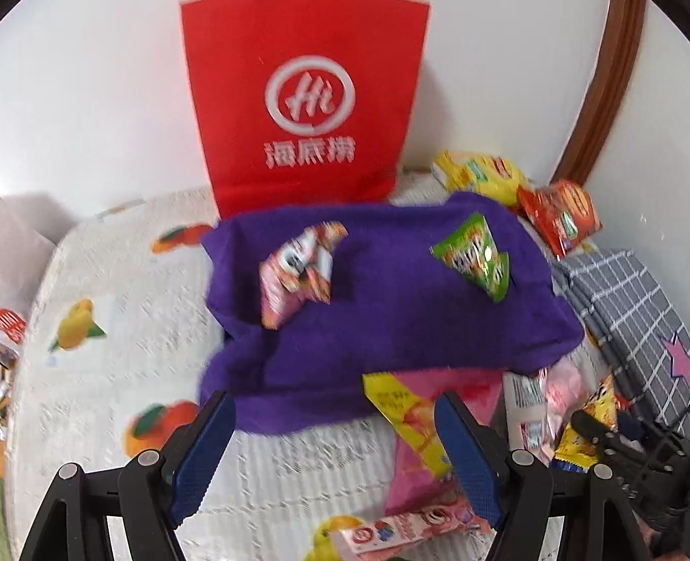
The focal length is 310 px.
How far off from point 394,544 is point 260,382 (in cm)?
15.3

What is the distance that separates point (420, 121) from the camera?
17.01 inches

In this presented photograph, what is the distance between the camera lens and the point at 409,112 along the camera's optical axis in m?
0.30

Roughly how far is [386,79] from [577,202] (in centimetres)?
36.9

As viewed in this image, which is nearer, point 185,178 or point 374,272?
point 374,272

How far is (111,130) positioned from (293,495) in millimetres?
474

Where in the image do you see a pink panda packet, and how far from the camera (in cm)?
(298,270), 24.0 cm

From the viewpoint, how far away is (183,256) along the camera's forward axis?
0.32 m

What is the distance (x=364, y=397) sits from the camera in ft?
0.65

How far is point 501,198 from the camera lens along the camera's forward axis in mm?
422

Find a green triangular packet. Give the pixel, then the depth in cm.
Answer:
[479, 255], 29.4 cm

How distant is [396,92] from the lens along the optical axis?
0.28 metres

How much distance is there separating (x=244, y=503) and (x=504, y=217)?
40.3 centimetres

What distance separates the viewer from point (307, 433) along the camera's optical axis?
0.21 meters

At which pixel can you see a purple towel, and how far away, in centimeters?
[391, 326], 27.2 centimeters

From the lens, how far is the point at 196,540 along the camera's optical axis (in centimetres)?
14.0

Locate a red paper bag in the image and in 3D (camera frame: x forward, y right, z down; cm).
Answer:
[305,99], at (26.3, -3.7, -17.7)

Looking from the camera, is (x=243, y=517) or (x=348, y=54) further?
(x=348, y=54)

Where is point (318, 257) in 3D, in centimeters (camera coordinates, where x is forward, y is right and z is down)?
(24.1, -2.0, -1.8)

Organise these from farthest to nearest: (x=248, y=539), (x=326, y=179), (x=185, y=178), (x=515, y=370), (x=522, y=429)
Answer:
(x=185, y=178)
(x=326, y=179)
(x=515, y=370)
(x=522, y=429)
(x=248, y=539)

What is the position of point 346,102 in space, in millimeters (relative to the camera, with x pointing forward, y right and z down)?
(276, 3, -180)
